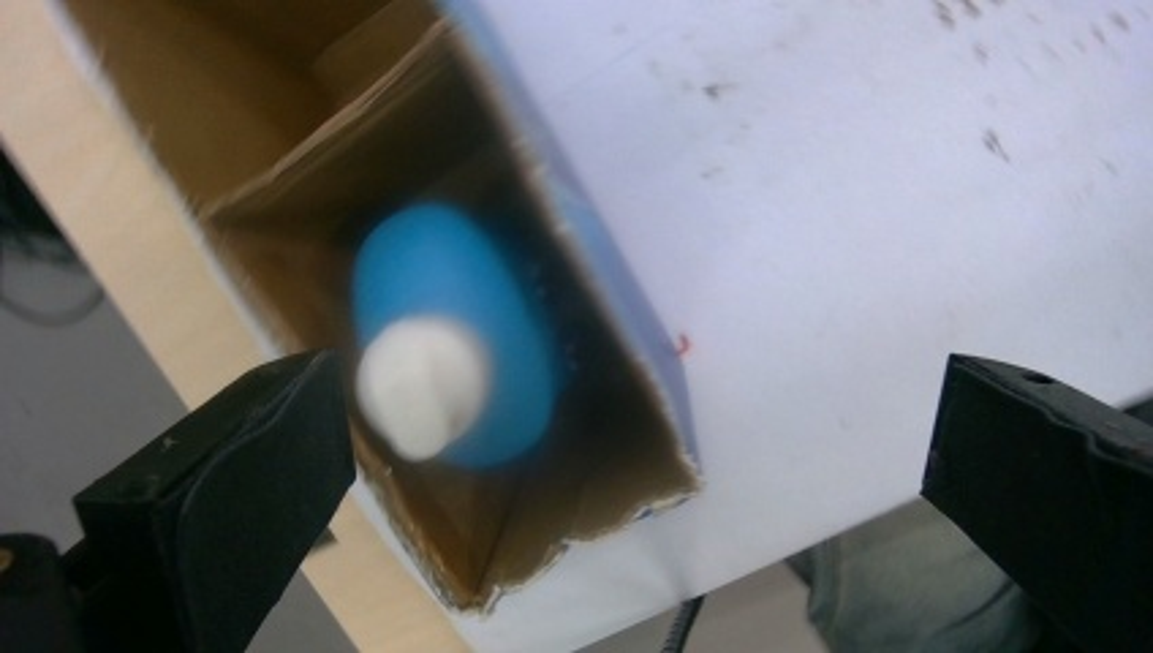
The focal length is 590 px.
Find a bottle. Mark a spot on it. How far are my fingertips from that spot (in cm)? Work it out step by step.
Where the fingertips would meet: at (627, 366), depth ≈ 11.4 cm
Bottle: at (463, 338), depth ≈ 15.2 cm
Forward = object depth − fingertip depth = 15.2 − 11.4 = 3.8 cm
Right of the fingertips ≈ -3.9 cm
Down from the fingertips ≈ -0.5 cm
Total distance = √(forward² + right² + down²) = √(3.8² + (-3.9)² + (-0.5)²) = 5.5 cm
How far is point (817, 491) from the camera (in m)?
0.34
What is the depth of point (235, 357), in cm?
38.5
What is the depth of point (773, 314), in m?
0.33
